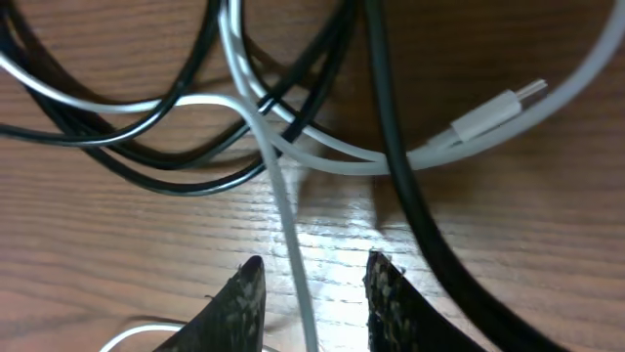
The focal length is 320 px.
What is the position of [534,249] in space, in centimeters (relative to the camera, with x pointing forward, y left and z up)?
(10.0, -7.2, -2.4)

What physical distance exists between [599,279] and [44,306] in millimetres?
240

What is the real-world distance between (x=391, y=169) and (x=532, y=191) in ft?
0.139

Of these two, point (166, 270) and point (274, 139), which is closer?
point (274, 139)

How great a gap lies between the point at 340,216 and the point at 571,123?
72 mm

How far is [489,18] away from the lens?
84 mm

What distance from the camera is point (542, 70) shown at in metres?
0.085

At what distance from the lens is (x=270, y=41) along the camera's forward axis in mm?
98

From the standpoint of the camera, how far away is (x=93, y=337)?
16.2 centimetres

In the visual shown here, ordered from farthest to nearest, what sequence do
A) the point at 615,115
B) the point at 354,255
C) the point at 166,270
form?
the point at 166,270 > the point at 354,255 > the point at 615,115

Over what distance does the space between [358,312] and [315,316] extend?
0.058 ft

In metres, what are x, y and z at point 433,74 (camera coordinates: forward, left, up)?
(0.091, -0.036, 0.029)

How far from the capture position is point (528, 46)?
0.276ft

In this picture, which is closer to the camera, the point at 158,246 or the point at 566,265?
the point at 566,265

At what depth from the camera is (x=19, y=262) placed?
156 millimetres

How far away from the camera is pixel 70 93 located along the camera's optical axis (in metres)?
0.119

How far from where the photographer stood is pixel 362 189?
106 millimetres
